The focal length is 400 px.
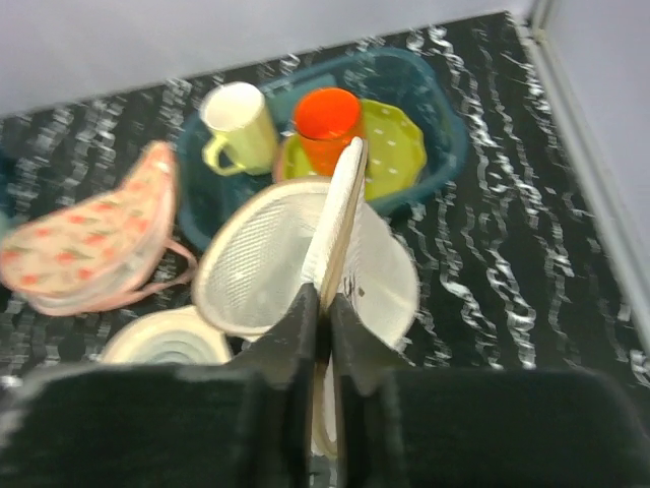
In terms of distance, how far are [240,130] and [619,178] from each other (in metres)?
0.484

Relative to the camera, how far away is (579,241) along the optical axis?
47.1cm

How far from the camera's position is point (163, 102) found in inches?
28.27

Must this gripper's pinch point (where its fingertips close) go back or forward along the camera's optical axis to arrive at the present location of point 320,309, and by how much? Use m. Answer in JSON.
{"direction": "back", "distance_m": 0.032}

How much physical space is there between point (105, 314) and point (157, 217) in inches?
6.98

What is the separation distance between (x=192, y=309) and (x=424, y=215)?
32.1 centimetres

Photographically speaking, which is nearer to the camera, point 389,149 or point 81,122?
point 389,149

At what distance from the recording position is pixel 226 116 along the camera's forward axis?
1.673 ft

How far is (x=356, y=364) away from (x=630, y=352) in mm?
467

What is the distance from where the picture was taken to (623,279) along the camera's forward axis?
44.5 centimetres

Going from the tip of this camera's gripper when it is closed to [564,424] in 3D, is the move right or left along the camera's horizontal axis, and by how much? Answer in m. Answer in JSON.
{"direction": "right", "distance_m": 0.020}

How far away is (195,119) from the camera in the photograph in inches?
22.14

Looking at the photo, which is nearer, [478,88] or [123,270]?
[123,270]

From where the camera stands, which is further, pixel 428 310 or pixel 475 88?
pixel 475 88

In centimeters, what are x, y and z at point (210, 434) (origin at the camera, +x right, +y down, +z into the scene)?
(-0.9, 1.4, 3.0)

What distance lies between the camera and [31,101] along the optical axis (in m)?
0.764

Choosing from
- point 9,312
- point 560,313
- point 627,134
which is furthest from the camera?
point 9,312

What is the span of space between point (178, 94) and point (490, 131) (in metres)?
0.540

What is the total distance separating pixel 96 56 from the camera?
27.01 inches

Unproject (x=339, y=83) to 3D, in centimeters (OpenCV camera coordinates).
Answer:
(1.6, -24.6, 59.3)

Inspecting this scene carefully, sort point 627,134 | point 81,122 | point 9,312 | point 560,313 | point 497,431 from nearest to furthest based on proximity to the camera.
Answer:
point 497,431 → point 560,313 → point 627,134 → point 9,312 → point 81,122

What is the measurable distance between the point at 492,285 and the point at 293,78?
38.7cm

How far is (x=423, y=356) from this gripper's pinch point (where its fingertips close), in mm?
337

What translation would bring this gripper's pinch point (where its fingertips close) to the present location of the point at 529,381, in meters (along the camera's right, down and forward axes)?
(0.018, -0.008, -0.116)

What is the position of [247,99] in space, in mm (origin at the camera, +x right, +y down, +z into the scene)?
(-106, -194, 515)

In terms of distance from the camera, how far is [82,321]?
1.824 feet

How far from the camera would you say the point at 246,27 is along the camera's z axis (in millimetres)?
661
